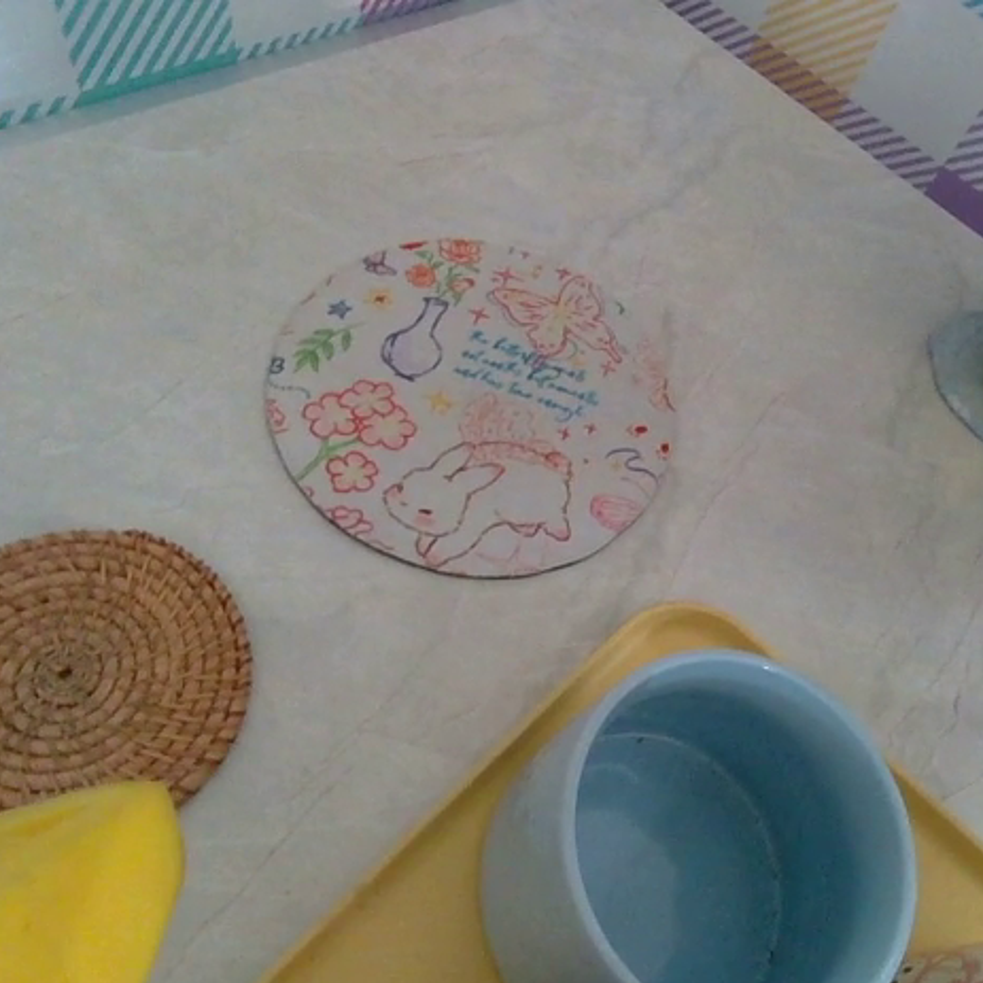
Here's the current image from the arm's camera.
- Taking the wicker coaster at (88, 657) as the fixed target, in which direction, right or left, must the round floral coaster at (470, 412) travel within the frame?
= left
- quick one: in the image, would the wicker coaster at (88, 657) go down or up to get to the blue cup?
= down
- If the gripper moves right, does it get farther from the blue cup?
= no
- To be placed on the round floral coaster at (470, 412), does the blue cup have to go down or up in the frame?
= up
